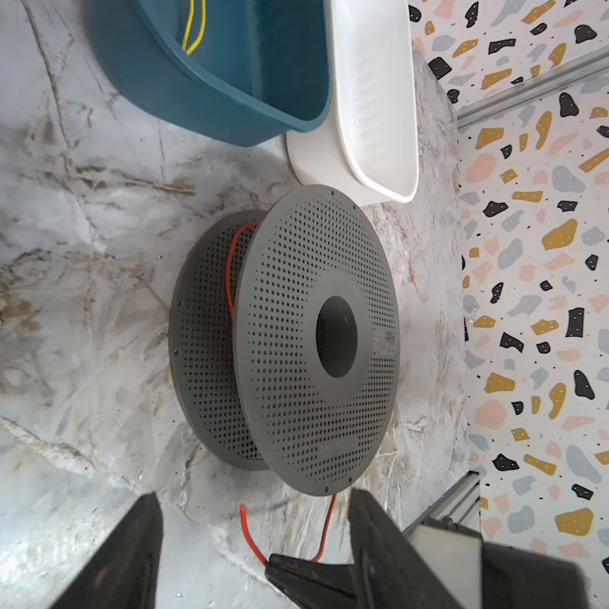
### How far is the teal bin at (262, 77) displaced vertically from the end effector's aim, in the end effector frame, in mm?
127 mm up in the tool frame.

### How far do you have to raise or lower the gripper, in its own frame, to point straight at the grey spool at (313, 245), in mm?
Move 27 mm up.

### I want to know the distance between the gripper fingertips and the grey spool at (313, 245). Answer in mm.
roughly 167 mm

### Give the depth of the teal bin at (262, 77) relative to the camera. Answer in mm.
It's roughly 283 mm from the lens.

